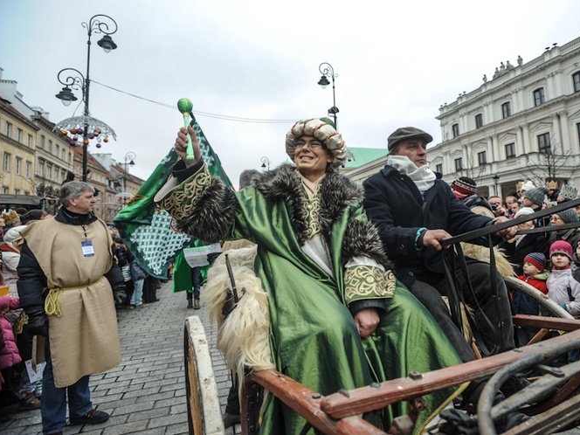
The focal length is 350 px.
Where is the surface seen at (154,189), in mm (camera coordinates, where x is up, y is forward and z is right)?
(212, 2646, -1010)

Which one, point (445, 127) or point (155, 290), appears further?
point (445, 127)

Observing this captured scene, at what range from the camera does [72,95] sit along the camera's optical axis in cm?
921

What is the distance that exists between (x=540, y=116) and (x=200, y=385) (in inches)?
1478

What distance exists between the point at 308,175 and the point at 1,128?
41.1 metres

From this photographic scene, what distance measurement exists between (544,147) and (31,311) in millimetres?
36502

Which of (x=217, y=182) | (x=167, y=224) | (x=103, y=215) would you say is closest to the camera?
(x=217, y=182)

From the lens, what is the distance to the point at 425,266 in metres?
2.20

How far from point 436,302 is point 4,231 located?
7.99m

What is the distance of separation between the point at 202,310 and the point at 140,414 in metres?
4.49

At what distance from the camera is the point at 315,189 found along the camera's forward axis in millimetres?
2218

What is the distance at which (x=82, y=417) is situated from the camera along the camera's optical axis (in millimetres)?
3081

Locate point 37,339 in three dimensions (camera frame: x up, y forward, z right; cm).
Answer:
(-106, 310, -219)

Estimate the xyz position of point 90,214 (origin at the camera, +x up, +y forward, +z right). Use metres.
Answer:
(0.03, 3.26, -1.82)

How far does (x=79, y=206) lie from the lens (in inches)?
121

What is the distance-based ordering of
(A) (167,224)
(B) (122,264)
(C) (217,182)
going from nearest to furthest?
(C) (217,182) → (A) (167,224) → (B) (122,264)

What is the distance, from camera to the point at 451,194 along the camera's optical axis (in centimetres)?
260

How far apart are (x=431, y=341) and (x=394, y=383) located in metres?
0.66

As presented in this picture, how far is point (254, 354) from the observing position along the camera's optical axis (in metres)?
1.51

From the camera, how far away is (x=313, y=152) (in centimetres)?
223

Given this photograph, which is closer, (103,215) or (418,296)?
(418,296)

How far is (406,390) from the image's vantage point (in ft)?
3.17
